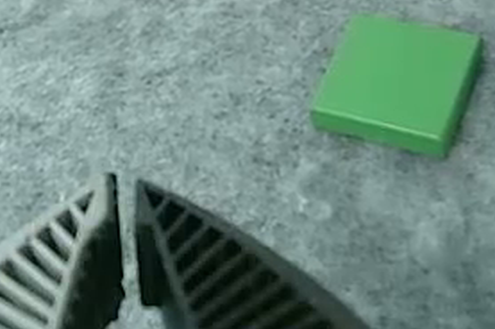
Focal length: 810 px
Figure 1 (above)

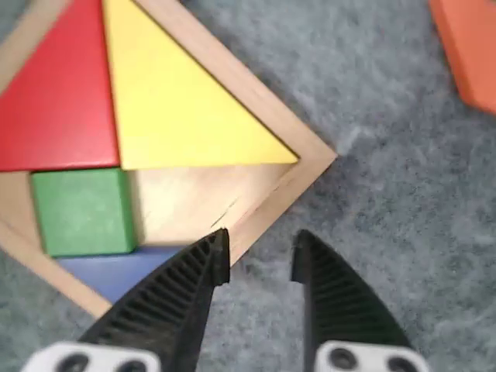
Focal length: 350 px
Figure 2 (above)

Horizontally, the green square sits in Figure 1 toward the right.
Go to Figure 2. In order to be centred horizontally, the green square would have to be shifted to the right.
